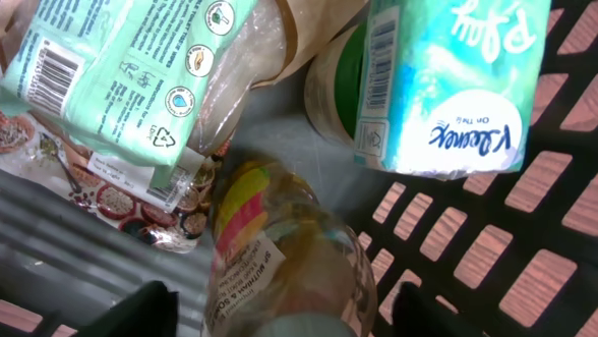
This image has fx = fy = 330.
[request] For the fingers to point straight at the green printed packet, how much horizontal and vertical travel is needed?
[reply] Shift it 7.3 cm left and 5.1 cm up.
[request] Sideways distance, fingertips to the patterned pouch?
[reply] It's 9.7 cm left.
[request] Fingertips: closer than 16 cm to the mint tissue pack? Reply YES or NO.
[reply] YES
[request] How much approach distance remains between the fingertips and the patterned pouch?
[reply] Still 10.9 cm.
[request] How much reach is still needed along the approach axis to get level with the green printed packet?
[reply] The green printed packet is 9.4 cm ahead.
